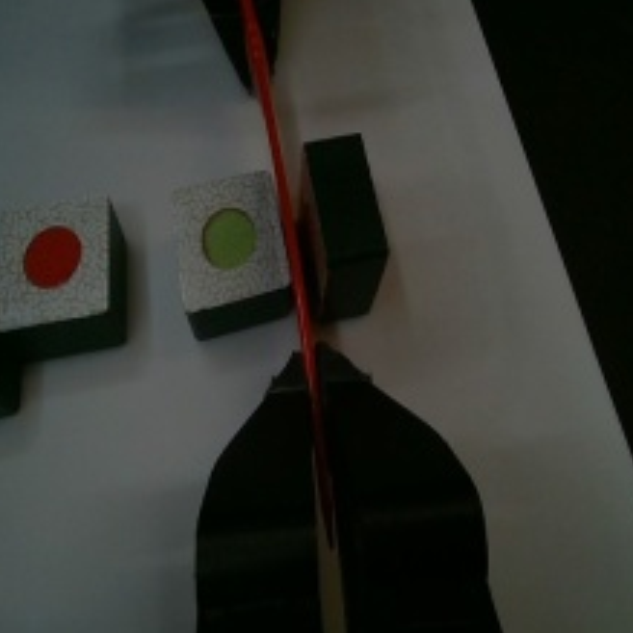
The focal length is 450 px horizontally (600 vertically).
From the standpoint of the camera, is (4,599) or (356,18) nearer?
(4,599)

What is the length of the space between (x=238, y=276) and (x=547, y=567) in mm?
117

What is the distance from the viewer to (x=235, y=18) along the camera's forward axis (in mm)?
155

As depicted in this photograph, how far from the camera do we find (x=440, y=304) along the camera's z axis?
0.158 meters

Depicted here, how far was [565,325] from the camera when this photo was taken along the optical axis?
6.26 inches

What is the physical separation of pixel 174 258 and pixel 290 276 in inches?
1.92

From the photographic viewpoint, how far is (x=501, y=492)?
0.143 m

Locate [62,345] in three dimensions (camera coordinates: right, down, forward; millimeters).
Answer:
(-81, 7, 139)

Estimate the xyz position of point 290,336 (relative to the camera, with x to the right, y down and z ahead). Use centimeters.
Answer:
(-0.9, 0.5, 15.0)

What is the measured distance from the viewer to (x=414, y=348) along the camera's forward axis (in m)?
0.153

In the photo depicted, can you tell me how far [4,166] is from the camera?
16.4cm

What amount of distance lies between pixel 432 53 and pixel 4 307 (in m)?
0.171

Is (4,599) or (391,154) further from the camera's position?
(391,154)

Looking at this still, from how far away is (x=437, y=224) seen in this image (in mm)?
165

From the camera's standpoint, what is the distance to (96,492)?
0.440 feet

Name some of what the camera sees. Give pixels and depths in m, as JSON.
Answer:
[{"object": "sushi roll", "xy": [235, 258], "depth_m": 0.138}, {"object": "end block", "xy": [345, 221], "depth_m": 0.127}]

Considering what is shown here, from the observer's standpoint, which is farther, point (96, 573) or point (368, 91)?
point (368, 91)

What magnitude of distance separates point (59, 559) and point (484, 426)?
5.36 inches
